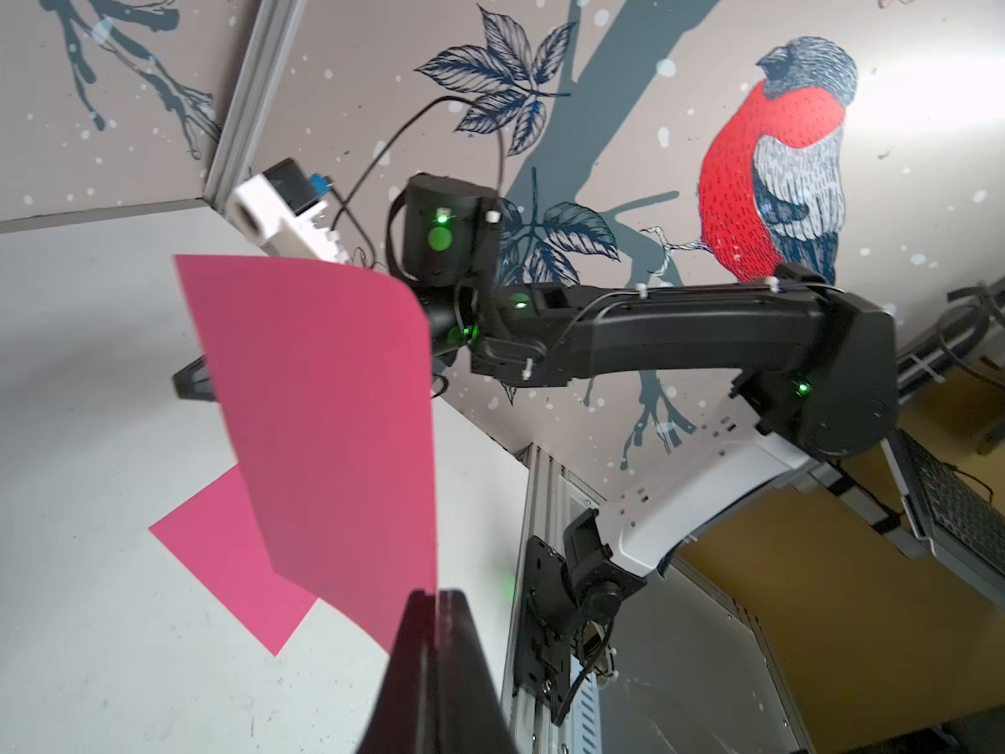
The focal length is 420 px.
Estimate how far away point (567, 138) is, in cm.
61.6
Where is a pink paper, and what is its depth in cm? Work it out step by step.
Pixel: (208, 532)
Endpoints: (192, 498), (292, 634)
Size in the image = √((292 − 192)² + (634 − 498)²) = 169 px
Physical size ≈ 14.6 cm
Depth = focal length × physical size ÷ size in the image = 420 × 14.6 ÷ 169 = 36.3 cm
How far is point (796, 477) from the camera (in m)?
0.361
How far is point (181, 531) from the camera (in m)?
0.366
